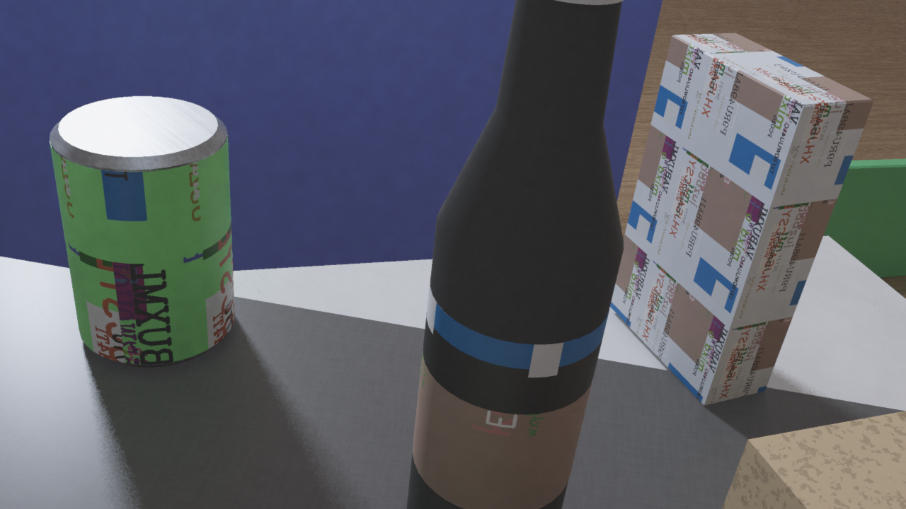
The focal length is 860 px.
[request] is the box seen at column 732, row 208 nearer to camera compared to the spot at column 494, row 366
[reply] No
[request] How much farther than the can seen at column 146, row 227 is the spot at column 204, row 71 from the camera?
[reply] The depth gap between the can seen at column 146, row 227 and the farther spot at column 204, row 71 is 14.6 in.
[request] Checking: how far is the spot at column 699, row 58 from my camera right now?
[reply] The camera is separated from the spot at column 699, row 58 by 15.5 in.
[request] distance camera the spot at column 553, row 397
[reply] The distance between the lens and the spot at column 553, row 397 is 10.8 in.
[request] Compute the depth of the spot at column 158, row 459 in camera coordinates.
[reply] The distance from the camera to the spot at column 158, row 459 comes out to 14.1 in.
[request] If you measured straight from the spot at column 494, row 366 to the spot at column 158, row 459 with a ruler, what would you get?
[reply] The distance separating the spot at column 494, row 366 and the spot at column 158, row 459 is roughly 6.8 in.
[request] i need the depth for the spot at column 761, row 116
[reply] The scene depth at the spot at column 761, row 116 is 14.3 in.
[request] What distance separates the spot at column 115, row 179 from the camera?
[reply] The distance from the camera to the spot at column 115, row 179 is 13.8 in.
